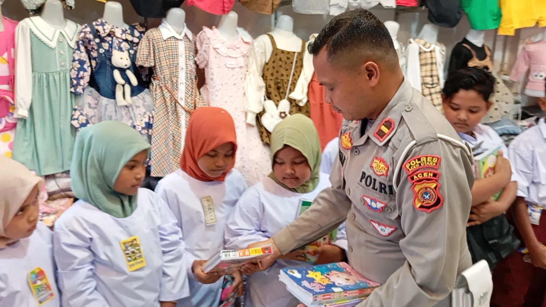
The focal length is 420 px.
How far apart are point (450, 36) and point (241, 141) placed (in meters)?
2.23

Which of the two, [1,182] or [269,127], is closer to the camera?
[1,182]

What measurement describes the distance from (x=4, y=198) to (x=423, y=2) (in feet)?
9.93

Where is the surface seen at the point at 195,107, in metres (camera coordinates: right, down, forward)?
(-0.51, -0.30, 2.78)

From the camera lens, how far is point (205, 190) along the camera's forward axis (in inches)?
79.3

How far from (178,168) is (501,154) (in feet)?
5.96

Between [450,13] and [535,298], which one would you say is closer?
[535,298]

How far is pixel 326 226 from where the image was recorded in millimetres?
1562

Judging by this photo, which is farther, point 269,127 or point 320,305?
point 269,127

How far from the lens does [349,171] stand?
1315 millimetres

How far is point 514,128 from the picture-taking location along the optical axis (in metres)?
3.02

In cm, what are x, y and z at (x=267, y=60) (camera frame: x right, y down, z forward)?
(-4, -64, 291)

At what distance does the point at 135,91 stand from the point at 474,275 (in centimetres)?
216

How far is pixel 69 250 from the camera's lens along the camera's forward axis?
1.55 metres

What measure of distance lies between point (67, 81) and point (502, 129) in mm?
2889

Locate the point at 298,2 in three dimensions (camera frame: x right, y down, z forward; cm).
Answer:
(18, -105, 294)

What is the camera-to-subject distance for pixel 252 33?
10.8 feet

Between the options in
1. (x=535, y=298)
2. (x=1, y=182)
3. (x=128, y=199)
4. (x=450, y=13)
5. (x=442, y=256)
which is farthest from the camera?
(x=450, y=13)

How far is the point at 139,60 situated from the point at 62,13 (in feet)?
1.61

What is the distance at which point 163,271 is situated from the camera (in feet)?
6.00

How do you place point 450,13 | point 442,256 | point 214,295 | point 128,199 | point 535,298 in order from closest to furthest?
point 442,256 → point 128,199 → point 214,295 → point 535,298 → point 450,13

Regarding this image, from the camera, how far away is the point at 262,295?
193cm

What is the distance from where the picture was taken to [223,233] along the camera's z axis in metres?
2.04
